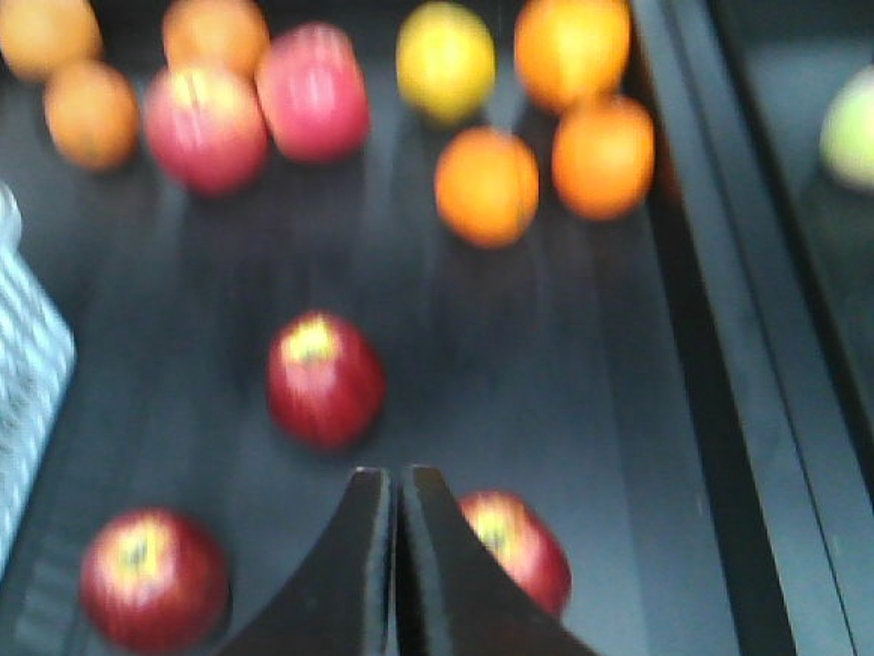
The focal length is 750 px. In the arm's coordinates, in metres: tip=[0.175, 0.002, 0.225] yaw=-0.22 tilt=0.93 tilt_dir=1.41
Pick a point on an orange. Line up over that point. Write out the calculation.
Orange: pixel (488, 173)
Where the gripper would land: below the picture
Gap right in the picture ≈ 0.046 m
Gap up in the picture ≈ 0.335 m
Picture right, in the arm's axes = (cos(yaw), sin(yaw)) = (cos(-0.22), sin(-0.22)) = (0.976, -0.218)
Picture up, in the arm's axes = (-sin(yaw), cos(yaw)) = (0.218, 0.976)
Move = gap right × picture right + gap up × picture up = 0.046 × (0.976, -0.218) + 0.335 × (0.218, 0.976) = (0.118, 0.317) m
Goal = tip + move = (0.175, 0.002) + (0.118, 0.317) = (0.293, 0.319) m
Distance to move = √(0.118² + 0.317²) = 0.338 m
Lined up to begin with (within 0.02 m)? 0.338 ≥ 0.02, so no
